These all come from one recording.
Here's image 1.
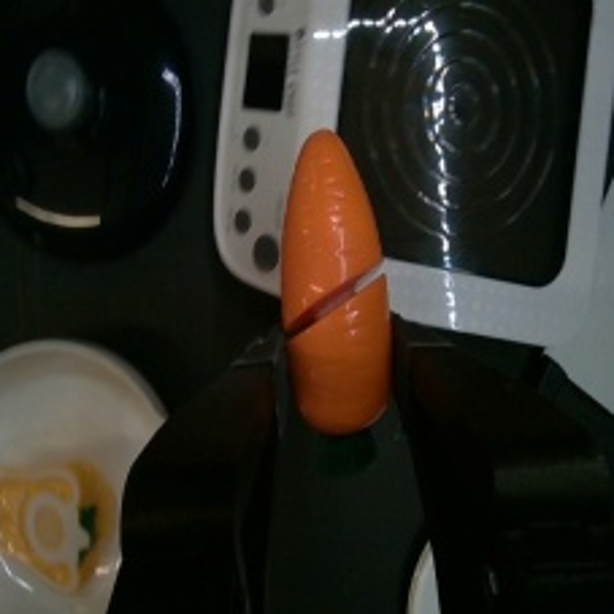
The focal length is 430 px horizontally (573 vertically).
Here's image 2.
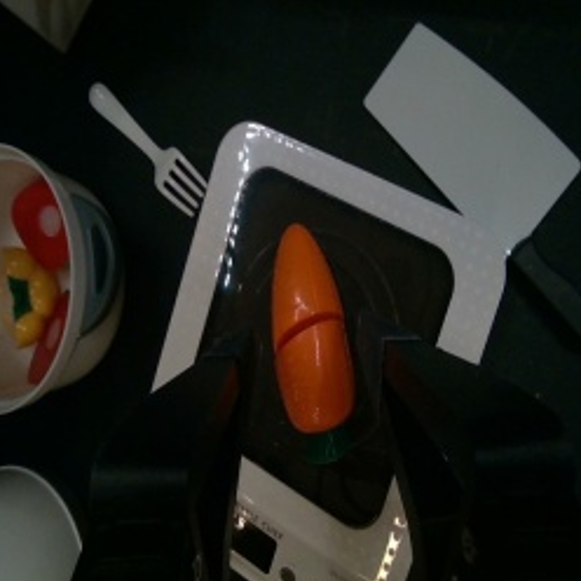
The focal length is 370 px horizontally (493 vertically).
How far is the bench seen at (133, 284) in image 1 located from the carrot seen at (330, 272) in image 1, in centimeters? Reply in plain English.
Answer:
approx 13.3 centimetres
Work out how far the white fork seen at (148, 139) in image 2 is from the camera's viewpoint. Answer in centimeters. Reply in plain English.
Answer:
About 22.4 centimetres from the camera.
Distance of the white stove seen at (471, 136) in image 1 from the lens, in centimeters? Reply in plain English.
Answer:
Roughly 19.2 centimetres from the viewpoint.
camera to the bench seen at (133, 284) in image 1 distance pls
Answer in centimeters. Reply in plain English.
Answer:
It's about 21.6 centimetres away.
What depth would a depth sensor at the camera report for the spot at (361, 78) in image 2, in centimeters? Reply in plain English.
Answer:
Approximately 20.4 centimetres.
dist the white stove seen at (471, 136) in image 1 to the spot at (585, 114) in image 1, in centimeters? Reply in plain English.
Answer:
5.2 centimetres or so.
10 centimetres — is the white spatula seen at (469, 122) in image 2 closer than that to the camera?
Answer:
No.
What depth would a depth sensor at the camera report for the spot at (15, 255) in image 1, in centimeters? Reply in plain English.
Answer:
Maybe 21.4 centimetres.
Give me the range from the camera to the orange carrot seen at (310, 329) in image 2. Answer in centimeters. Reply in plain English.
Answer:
Close to 15.2 centimetres.
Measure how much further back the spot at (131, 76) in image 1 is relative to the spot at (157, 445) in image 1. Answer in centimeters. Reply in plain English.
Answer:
By about 11.8 centimetres.
